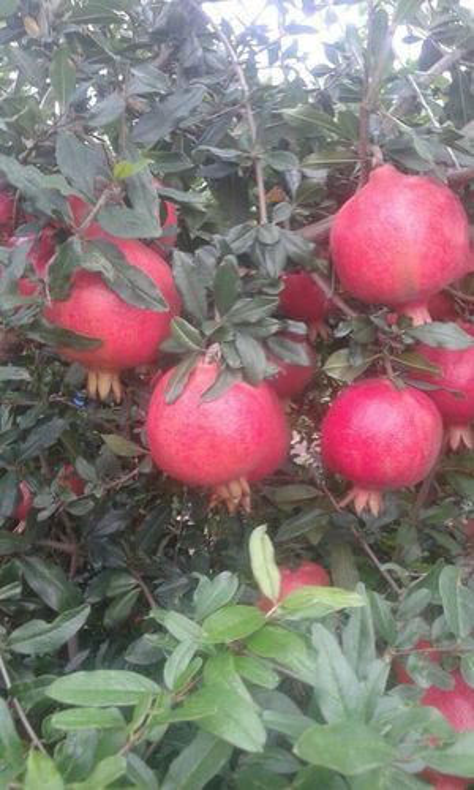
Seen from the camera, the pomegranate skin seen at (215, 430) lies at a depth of 827 millimeters.
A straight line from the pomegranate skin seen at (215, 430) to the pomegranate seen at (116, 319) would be 95 millimeters long.
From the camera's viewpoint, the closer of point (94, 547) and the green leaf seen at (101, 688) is the green leaf seen at (101, 688).
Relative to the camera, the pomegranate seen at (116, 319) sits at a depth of 835 millimeters.
